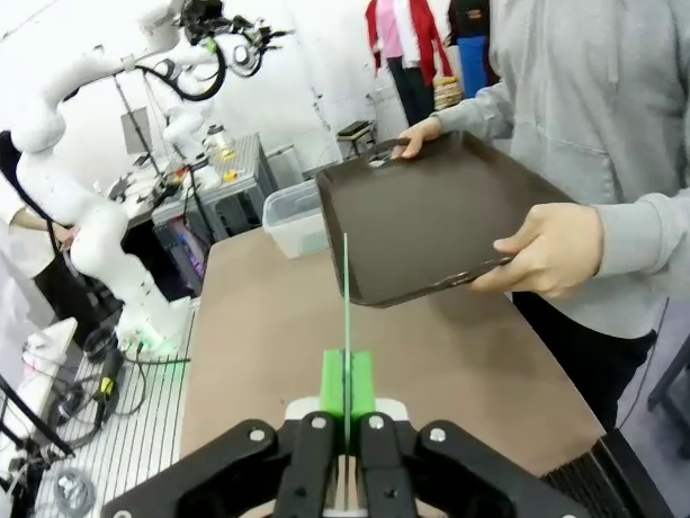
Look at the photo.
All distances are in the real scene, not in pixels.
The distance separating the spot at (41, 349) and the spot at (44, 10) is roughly 293 cm.
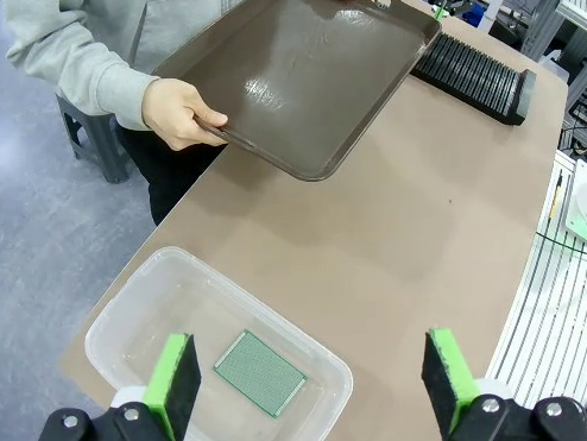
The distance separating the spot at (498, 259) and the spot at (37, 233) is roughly 166 cm.
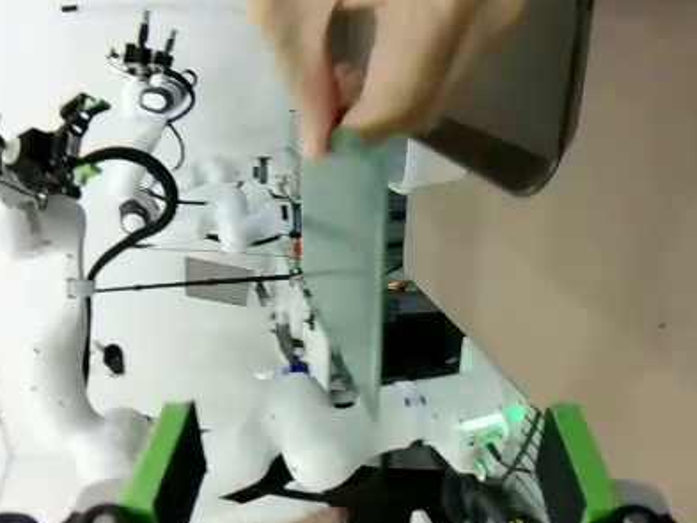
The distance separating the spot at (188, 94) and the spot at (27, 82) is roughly 154 cm.
